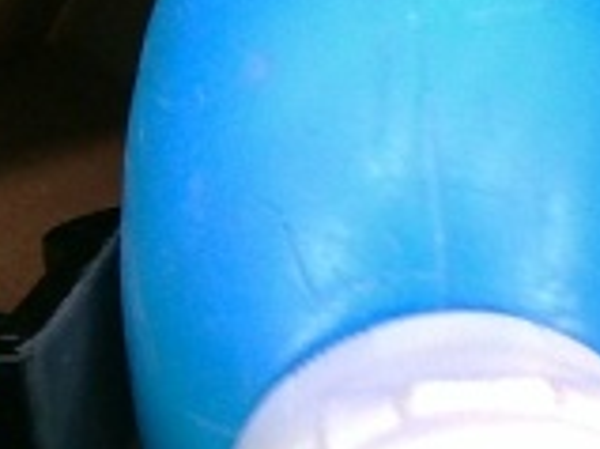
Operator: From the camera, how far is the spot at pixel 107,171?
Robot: 181mm
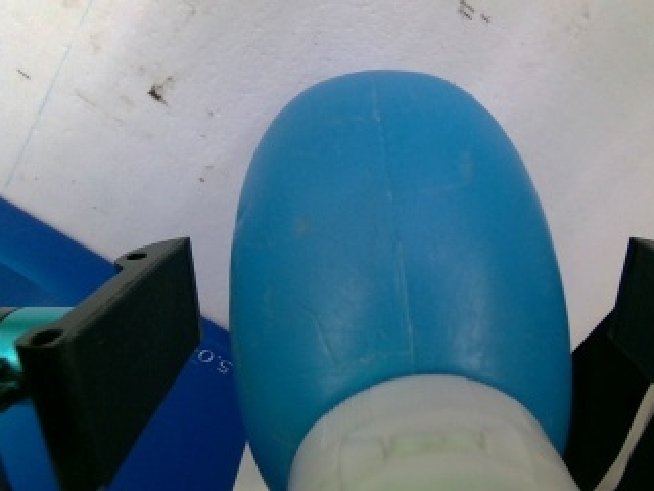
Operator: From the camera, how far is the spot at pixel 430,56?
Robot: 202mm
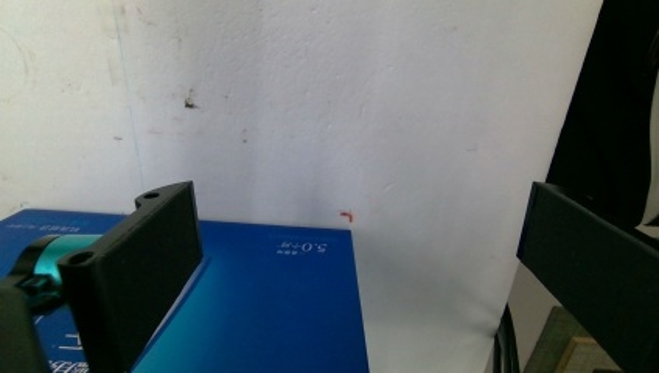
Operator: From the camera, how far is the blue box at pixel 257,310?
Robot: 174mm
